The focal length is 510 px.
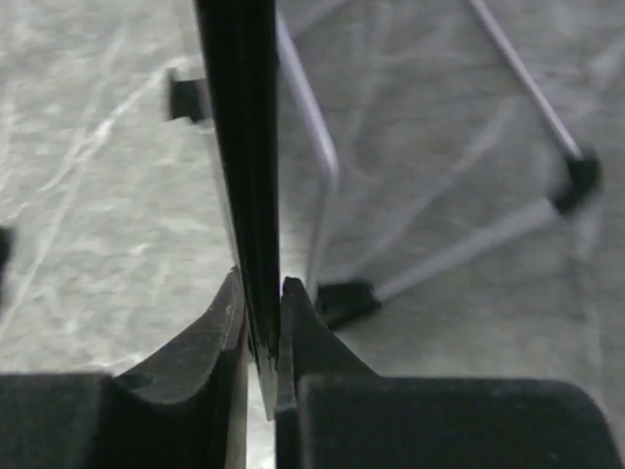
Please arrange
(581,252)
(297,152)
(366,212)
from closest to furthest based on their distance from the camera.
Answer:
1. (581,252)
2. (366,212)
3. (297,152)

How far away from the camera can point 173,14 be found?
343mm

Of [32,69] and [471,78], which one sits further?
[32,69]

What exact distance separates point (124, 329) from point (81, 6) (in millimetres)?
281

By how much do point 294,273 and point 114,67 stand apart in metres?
0.23

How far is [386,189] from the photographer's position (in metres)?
0.23

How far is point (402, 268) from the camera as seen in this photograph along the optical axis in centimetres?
22.4

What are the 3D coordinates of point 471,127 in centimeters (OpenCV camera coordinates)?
(6.8, -4.6, 22.0)

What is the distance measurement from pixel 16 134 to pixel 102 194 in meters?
0.15

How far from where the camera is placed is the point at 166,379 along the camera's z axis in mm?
76

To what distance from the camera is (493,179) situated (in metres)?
0.21

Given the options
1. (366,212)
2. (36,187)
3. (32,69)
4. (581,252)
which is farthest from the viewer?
(32,69)

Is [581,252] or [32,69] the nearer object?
[581,252]

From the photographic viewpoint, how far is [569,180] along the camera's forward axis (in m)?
0.20

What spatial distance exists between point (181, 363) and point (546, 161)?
17.2 cm

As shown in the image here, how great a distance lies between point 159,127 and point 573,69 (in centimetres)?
23.9

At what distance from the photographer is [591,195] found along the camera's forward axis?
192 mm

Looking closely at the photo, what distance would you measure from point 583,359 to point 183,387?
16.2 cm

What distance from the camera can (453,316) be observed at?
20.9 centimetres

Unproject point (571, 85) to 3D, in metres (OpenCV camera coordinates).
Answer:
(0.102, -0.059, 0.203)

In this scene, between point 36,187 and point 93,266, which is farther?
point 36,187

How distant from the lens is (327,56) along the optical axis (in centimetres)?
26.8

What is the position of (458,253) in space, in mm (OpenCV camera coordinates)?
(60, 8, 213)
